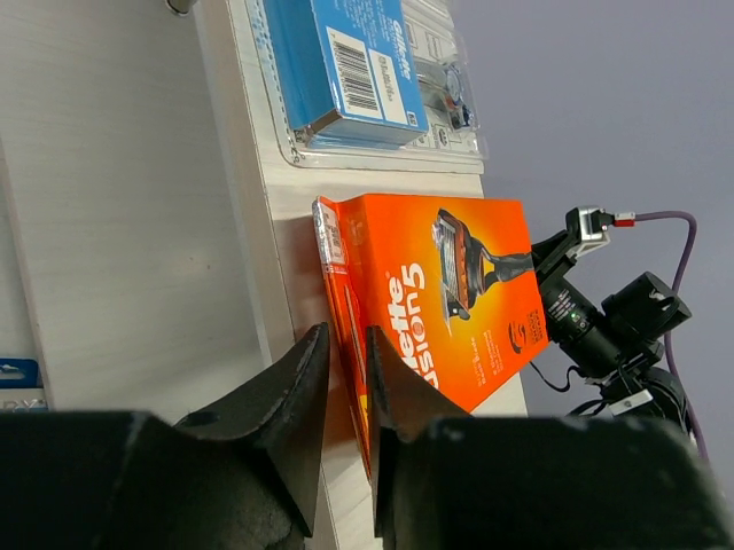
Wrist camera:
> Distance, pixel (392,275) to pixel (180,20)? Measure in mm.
around 461mm
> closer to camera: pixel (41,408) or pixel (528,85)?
pixel (41,408)
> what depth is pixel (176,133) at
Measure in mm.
around 452mm
